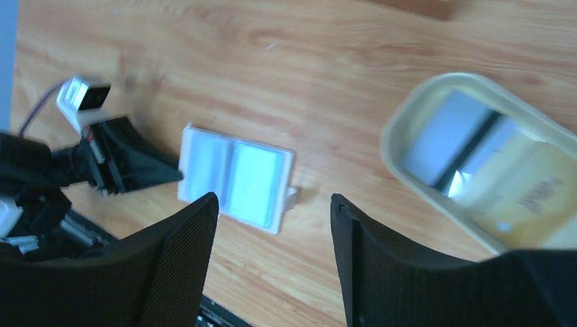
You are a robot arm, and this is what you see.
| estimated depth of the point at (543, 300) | 31mm |
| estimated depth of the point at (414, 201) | 292mm |
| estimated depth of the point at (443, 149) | 271mm |
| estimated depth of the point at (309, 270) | 346mm |
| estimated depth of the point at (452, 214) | 267mm |
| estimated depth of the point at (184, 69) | 402mm |
